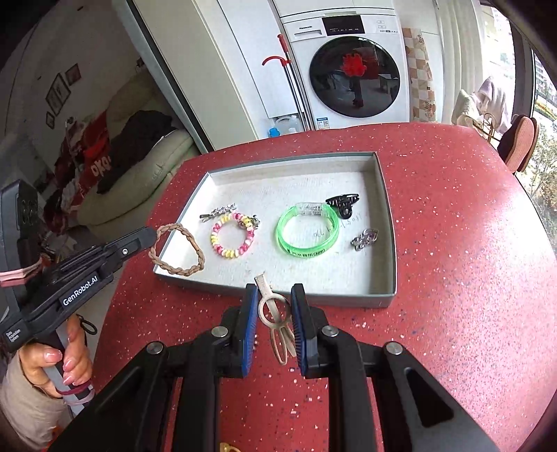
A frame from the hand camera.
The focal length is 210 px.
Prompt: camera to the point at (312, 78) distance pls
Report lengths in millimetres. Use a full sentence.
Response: The distance between the lens and the point at (312, 78) is 889 millimetres.

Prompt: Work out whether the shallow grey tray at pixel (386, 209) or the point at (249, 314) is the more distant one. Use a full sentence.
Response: In terms of distance to the camera, between the shallow grey tray at pixel (386, 209) and the point at (249, 314) the larger belongs to the shallow grey tray at pixel (386, 209).

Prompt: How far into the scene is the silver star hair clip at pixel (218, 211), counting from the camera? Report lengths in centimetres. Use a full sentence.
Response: The distance from the camera to the silver star hair clip at pixel (218, 211) is 33.0 centimetres.

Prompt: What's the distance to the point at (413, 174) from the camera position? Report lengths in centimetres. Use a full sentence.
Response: The point at (413, 174) has a depth from the camera of 26.4 centimetres.

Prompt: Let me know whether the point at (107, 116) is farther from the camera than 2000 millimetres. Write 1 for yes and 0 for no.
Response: 0

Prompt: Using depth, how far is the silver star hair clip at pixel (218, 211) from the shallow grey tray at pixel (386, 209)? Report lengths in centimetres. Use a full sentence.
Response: The silver star hair clip at pixel (218, 211) and the shallow grey tray at pixel (386, 209) are 24.3 centimetres apart.

